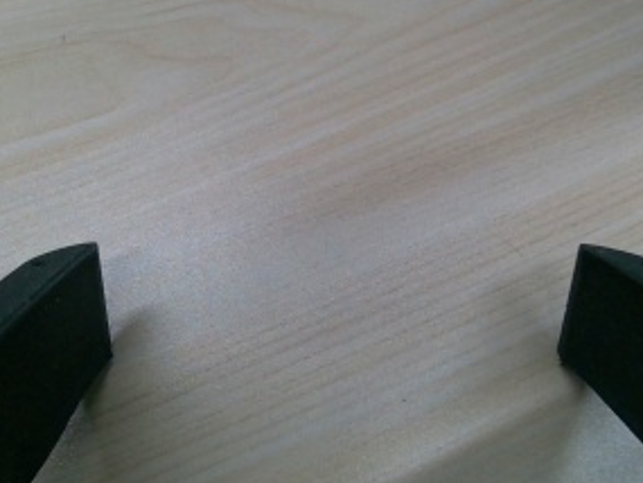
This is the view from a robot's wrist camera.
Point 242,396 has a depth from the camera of 0.09 metres.
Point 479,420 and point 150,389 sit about 0.06 metres from each other.
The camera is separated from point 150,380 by 0.09 metres.
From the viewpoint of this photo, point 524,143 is 0.12 metres away.
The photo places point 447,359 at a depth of 0.10 metres.
